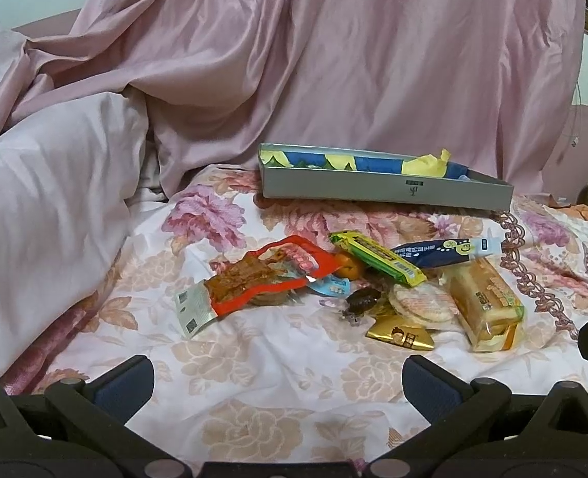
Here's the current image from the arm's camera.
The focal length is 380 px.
<question>please estimate depth for the spot at (x=46, y=241)</question>
<answer>0.266 m</answer>
<question>What is the direct line distance between the spot at (x=46, y=241) and the spot at (x=220, y=318)?</question>
<answer>0.184 m</answer>
<question>If you stretched a string from the spot at (x=522, y=0) straight to the spot at (x=510, y=269), how long would it be?</question>
<answer>0.698 m</answer>
<question>Compute the depth of the spot at (x=510, y=269) in camera coordinates.</question>
<answer>0.504 m</answer>
<question>Which object lies further away from the lens, the spot at (x=522, y=0) or the spot at (x=170, y=369)?</question>
<answer>The spot at (x=522, y=0)</answer>
<question>I need to know: is the spot at (x=220, y=318) over 0.3 m from the camera? True or false?</question>
<answer>True</answer>
<question>Measure how far the spot at (x=285, y=100) and the spot at (x=301, y=444) are from each other.</question>
<answer>0.652 m</answer>
<question>What depth does the camera see the spot at (x=285, y=100) at?</question>
<answer>0.739 m</answer>
